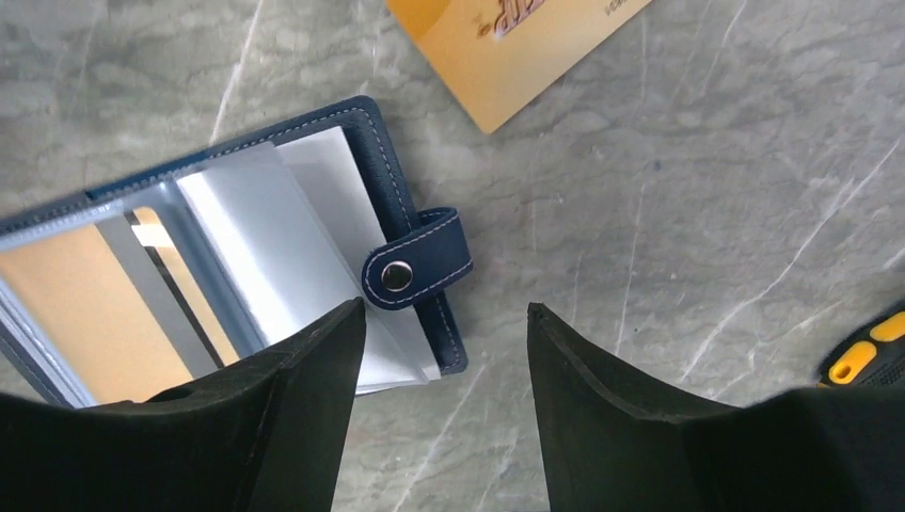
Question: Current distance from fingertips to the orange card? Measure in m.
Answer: 0.089 meters

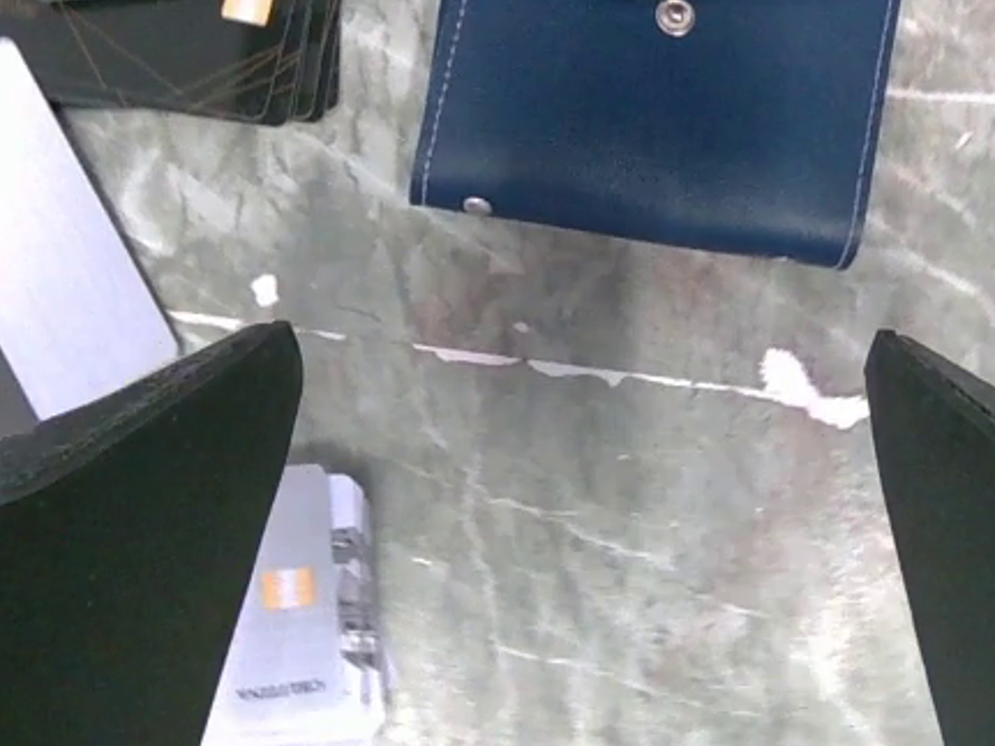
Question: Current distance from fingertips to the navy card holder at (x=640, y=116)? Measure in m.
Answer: 0.092 meters

